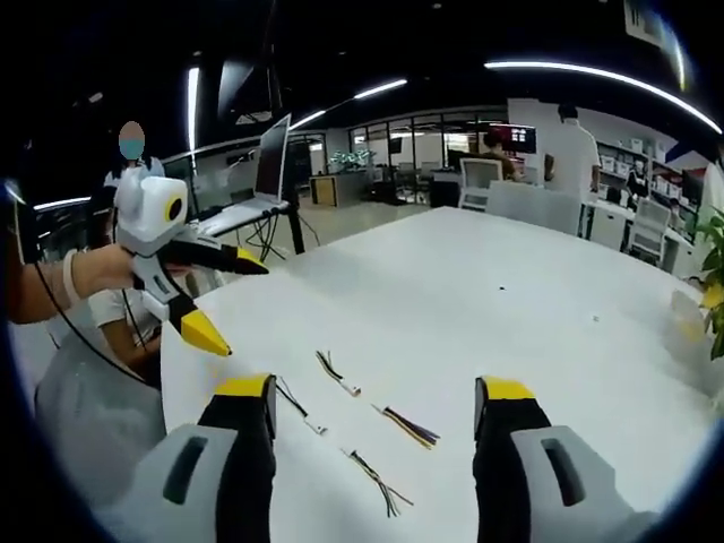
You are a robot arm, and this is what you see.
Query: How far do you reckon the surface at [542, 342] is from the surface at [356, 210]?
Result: 4.590 meters
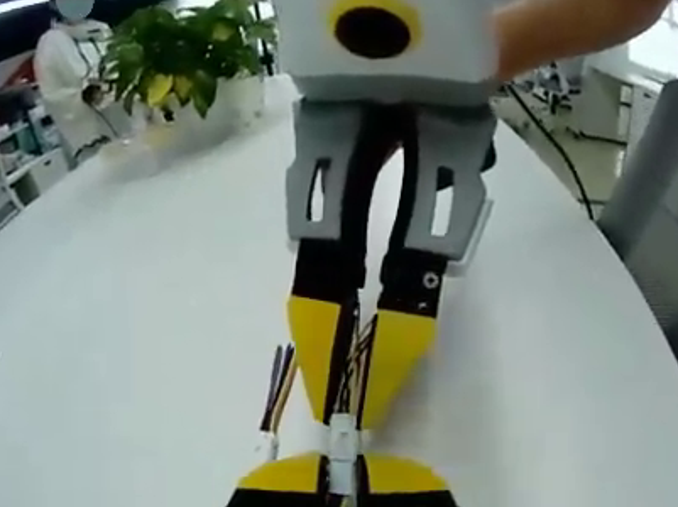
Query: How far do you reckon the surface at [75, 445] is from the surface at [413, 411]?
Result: 0.213 meters
